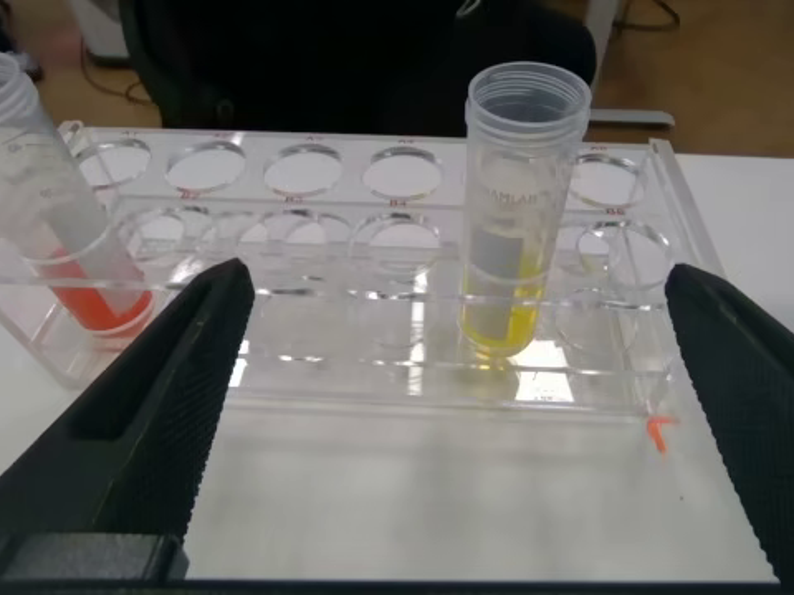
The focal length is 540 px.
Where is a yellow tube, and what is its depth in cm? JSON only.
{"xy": [515, 215], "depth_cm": 15.6}
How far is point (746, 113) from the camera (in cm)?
164.3
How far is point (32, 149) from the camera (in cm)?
14.7
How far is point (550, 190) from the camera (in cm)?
15.1
